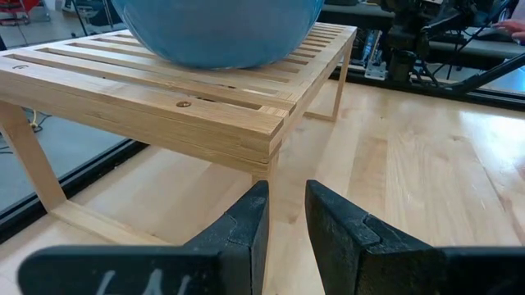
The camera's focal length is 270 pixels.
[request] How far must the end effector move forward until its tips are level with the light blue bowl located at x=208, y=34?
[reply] Something like 9.2 cm.
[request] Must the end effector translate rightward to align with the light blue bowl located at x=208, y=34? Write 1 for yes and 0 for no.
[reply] 0
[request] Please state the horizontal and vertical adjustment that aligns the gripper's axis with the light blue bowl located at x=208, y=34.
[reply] It's 4.7 cm left and 6.8 cm up.
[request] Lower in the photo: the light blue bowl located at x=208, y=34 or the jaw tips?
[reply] In the photo, the jaw tips appear lower than the light blue bowl located at x=208, y=34.
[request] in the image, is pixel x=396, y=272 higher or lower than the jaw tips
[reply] In the image, pixel x=396, y=272 appears lower than the jaw tips.
